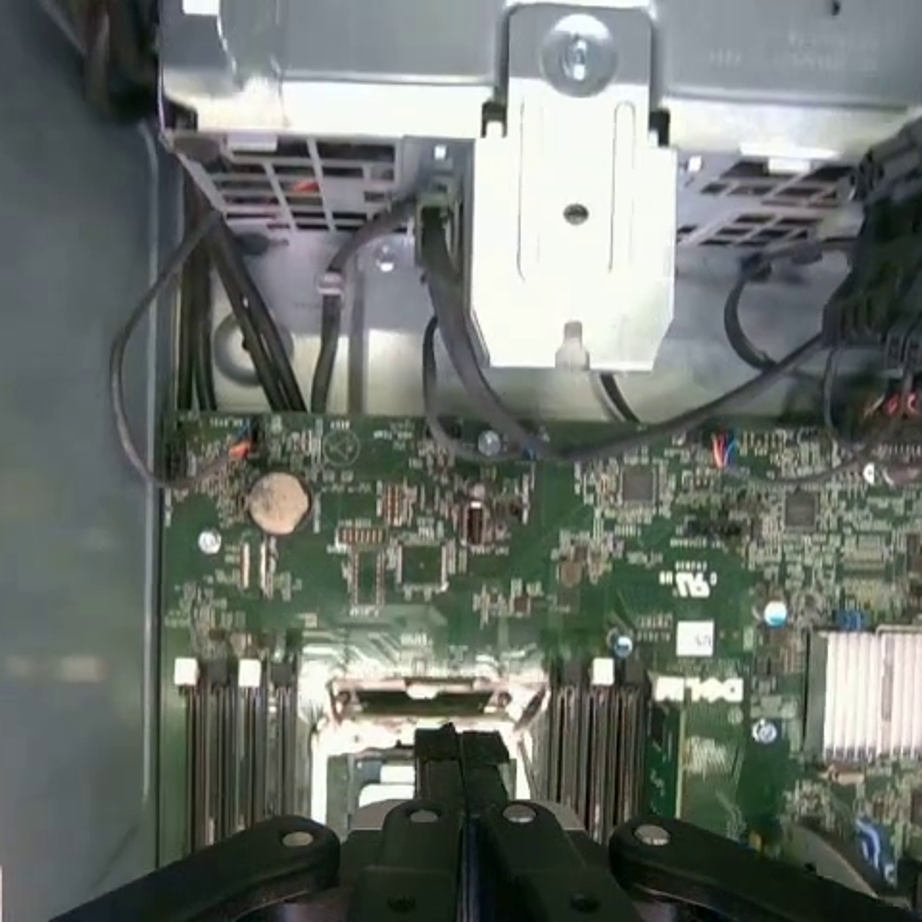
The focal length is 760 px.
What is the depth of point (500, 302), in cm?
17.9
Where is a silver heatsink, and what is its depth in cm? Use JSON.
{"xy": [880, 686], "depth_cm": 26.2}
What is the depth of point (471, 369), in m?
0.194
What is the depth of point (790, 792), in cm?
27.1
